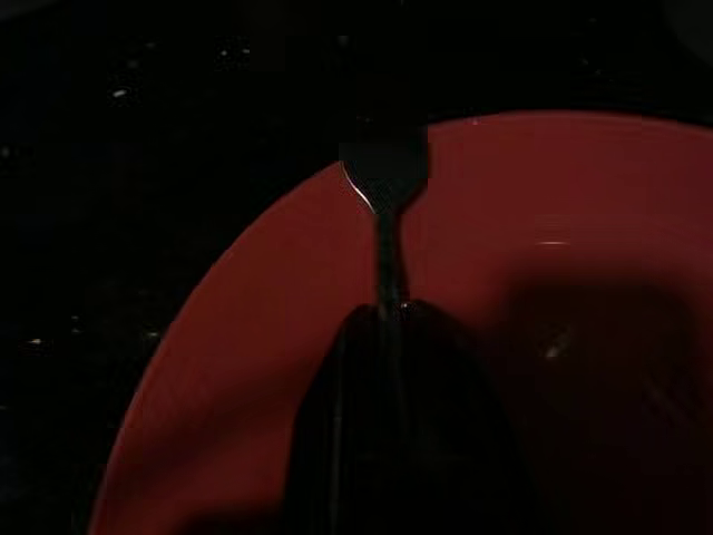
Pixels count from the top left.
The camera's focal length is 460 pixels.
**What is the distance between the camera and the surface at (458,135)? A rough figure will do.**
12 cm

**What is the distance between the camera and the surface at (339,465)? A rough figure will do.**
7 cm

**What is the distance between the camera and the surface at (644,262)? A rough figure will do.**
12 cm

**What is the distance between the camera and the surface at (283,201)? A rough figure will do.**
11 cm

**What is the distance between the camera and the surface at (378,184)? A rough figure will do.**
12 cm

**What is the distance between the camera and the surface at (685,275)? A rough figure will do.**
12 cm

